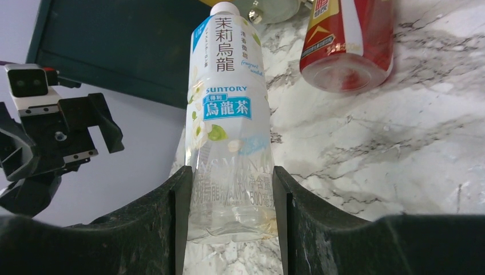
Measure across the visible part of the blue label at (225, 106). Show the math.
Real size ≈ 3.0 cm
Endpoints: (204, 107), (251, 106)
Size in pixels = √((251 − 204)² + (107 − 106)²) = 47 px
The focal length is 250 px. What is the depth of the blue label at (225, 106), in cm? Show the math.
Depth = focal length × real size ÷ size in pixels = 250 × 3.0 ÷ 47 = 16.0 cm
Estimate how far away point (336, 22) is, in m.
0.194
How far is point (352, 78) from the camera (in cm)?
21.3
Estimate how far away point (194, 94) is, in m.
0.172
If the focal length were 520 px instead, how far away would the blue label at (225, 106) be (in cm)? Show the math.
Depth = focal length × real size ÷ size in pixels = 520 × 3.0 ÷ 47 = 33.2 cm
